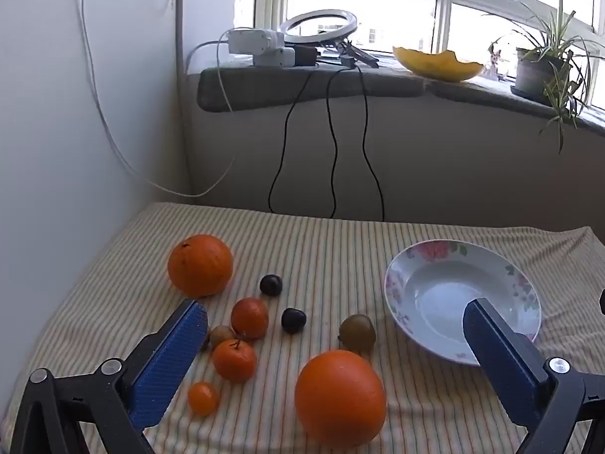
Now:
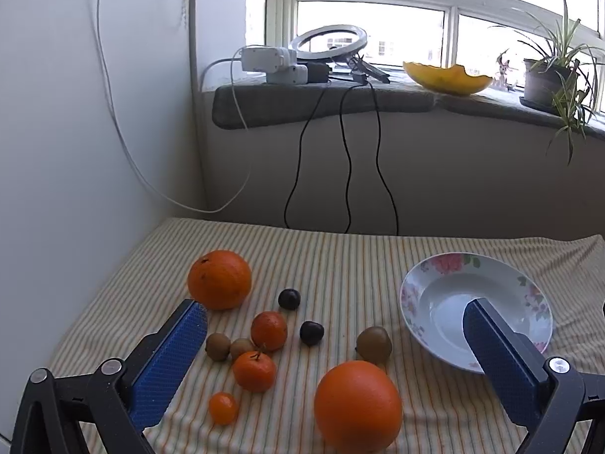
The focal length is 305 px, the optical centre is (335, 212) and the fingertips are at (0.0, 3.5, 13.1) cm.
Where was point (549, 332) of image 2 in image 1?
[538, 323]
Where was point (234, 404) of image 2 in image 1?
[214, 395]
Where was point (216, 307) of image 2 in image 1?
[197, 293]
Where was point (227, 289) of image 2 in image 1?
[208, 275]
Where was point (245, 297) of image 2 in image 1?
[226, 283]
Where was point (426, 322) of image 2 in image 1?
[411, 310]
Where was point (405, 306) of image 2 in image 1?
[390, 293]
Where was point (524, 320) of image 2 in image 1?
[512, 311]
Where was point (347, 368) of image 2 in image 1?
[330, 359]
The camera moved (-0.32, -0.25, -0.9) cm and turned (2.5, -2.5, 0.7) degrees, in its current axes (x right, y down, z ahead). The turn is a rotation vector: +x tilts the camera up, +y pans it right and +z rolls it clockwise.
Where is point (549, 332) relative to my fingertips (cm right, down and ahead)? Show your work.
Same point in image 1: (538, 323)
Lens distortion: too large to triangulate
Estimated depth ~ 23.4 cm
Right of the camera ~ 21.6 cm
Down from the camera ~ 12.1 cm
From the fingertips = (right, down, depth) - fingertips = (21.6, 12.1, 23.4) - (0.0, 3.5, 13.1) = (21.6, 8.6, 10.3) cm
Is that point where the fingertips would close? no
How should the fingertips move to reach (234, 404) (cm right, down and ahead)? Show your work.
Same point in image 1: (214, 395)
Lens distortion: too large to triangulate
Estimated depth ~ 20.1 cm
Right of the camera ~ -8.2 cm
Down from the camera ~ 15.6 cm
From the fingertips = (right, down, depth) - fingertips = (-8.2, 15.6, 20.1) - (0.0, 3.5, 13.1) = (-8.2, 12.1, 7.0) cm
Is that point where the fingertips would close? no
